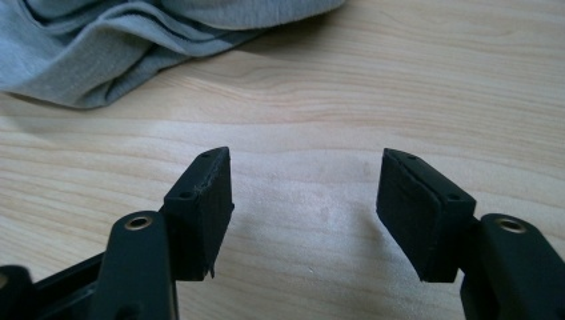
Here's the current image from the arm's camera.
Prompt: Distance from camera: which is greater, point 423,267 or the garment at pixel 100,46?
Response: the garment at pixel 100,46

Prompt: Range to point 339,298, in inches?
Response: 3.9 inches

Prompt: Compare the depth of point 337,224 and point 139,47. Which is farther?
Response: point 139,47

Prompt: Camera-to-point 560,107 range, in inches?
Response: 5.5 inches

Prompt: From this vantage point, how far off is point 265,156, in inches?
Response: 5.1 inches

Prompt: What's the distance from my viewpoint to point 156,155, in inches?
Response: 5.1 inches

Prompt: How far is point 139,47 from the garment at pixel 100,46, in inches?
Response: 0.8 inches

